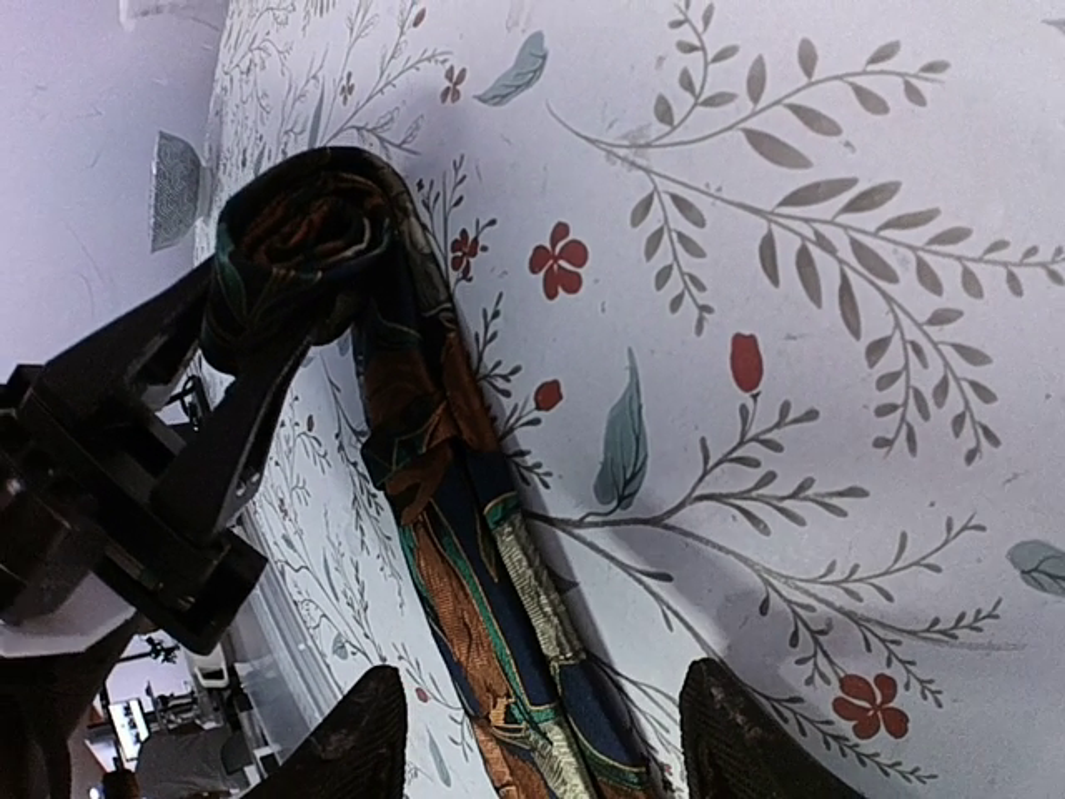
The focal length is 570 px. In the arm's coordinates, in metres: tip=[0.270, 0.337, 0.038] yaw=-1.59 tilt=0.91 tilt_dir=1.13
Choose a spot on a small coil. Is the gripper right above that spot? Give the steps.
Small coil: at (308, 227)
Where the gripper would land: (641, 633)
Gap right in the image ≈ -0.085 m
Gap up in the image ≈ 0.094 m
Image right, in the arm's axes = (cos(yaw), sin(yaw)) = (cos(-1.59), sin(-1.59)) = (-0.019, -1.000)
Image up, in the arm's axes = (-sin(yaw), cos(yaw)) = (1.000, -0.019)
Move = gap right × image right + gap up × image up = -0.085 × (-0.019, -1.000) + 0.094 × (1.000, -0.019) = (0.096, 0.083) m
New position = tip + move = (0.270, 0.337) + (0.096, 0.083) = (0.366, 0.420) m
Distance to move = √(0.096² + 0.083²) = 0.127 m
Lined up (within 0.02 m)? 0.127 ≥ 0.02, so no
